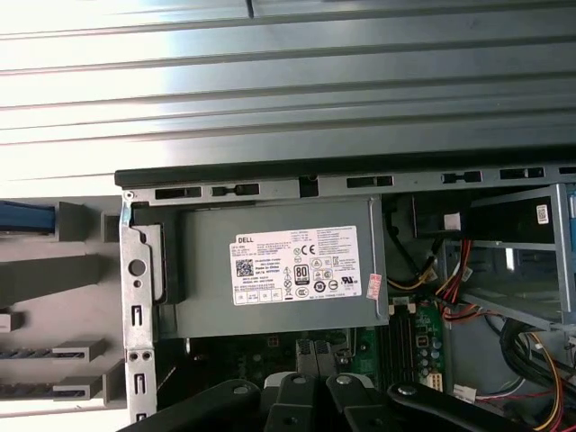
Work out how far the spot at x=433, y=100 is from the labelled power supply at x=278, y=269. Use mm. approximately 284mm
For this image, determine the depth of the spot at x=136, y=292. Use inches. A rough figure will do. approximately 8in
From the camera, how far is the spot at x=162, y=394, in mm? approximately 210mm
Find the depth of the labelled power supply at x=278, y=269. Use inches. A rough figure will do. approximately 8in
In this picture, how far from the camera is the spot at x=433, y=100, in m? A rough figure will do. approximately 0.38m
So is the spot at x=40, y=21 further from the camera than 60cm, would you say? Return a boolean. false
